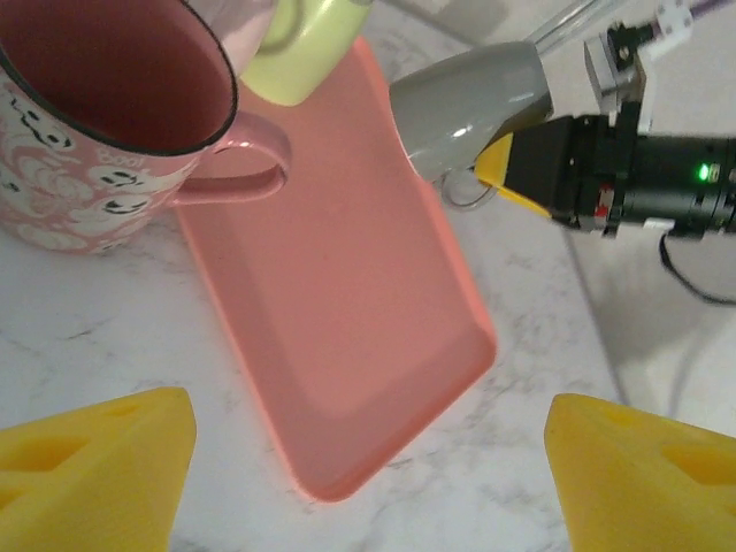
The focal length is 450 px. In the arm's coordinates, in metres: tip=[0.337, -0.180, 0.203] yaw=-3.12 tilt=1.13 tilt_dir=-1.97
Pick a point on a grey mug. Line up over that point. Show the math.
Grey mug: pixel (467, 106)
Going straight down, the gripper lands at: (122, 454)
Gap right in the image: about 0.125 m
Gap up in the image: about 0.216 m
Image right, in the arm's axes = (cos(yaw), sin(yaw)) = (cos(-3.12), sin(-3.12)) = (-1.000, -0.022)
Image up, in the arm's axes = (-sin(yaw), cos(yaw)) = (0.022, -1.000)
Move = gap right * image right + gap up * image up = 0.125 * (-1.000, -0.022) + 0.216 * (0.022, -1.000) = (-0.120, -0.219) m
Target = tip + move = (0.337, -0.180) + (-0.120, -0.219) = (0.217, -0.399) m
Distance to move = sqrt((-0.120)^2 + (-0.219)^2) = 0.250 m
Lined up before the move (within 0.02 m)? 0.250 >= 0.02, so no
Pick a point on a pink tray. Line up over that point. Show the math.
Pink tray: pixel (344, 311)
Going straight down, the gripper lands at: (122, 454)
Gap right in the image: about 0.134 m
Gap up in the image: about 0.113 m
Image right, in the arm's axes = (cos(yaw), sin(yaw)) = (cos(-3.12), sin(-3.12)) = (-1.000, -0.022)
Image up, in the arm's axes = (-sin(yaw), cos(yaw)) = (0.022, -1.000)
Move = gap right * image right + gap up * image up = 0.134 * (-1.000, -0.022) + 0.113 * (0.022, -1.000) = (-0.132, -0.116) m
Target = tip + move = (0.337, -0.180) + (-0.132, -0.116) = (0.205, -0.296) m
Distance to move = sqrt((-0.132)^2 + (-0.116)^2) = 0.176 m
Lined up before the move (within 0.02 m)? 0.176 >= 0.02, so no
